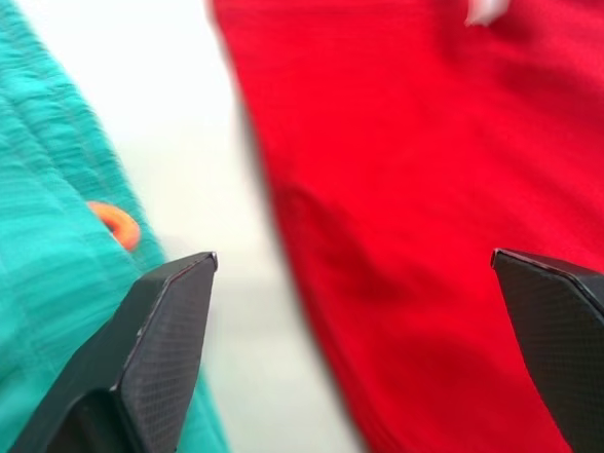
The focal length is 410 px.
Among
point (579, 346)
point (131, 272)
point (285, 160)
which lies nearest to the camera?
point (579, 346)

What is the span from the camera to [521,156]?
16.1 cm

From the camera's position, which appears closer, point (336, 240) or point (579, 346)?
point (579, 346)

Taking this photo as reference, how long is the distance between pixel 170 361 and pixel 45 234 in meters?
0.05

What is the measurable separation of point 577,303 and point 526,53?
6.47 inches

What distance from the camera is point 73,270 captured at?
95 millimetres

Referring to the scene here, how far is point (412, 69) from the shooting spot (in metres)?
0.18

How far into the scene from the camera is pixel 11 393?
0.08 meters

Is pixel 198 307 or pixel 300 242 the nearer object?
pixel 198 307

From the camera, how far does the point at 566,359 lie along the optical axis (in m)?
0.07

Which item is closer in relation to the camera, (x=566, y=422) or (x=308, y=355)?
(x=566, y=422)

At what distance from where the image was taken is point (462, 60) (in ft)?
0.63

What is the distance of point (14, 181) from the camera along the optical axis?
0.11 metres

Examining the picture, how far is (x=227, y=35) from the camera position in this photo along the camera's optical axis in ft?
0.61

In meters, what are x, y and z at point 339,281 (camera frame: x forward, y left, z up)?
(0.123, -0.011, -0.017)

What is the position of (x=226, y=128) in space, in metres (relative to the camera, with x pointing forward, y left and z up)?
(0.157, 0.029, 0.038)

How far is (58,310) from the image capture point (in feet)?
0.29

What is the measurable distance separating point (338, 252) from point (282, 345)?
1.30 inches

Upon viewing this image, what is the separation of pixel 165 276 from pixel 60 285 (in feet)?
0.12

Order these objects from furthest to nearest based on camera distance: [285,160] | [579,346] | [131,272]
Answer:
1. [285,160]
2. [131,272]
3. [579,346]

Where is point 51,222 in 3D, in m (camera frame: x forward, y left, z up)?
(0.102, 0.063, 0.001)

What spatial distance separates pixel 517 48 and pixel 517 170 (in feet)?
0.24
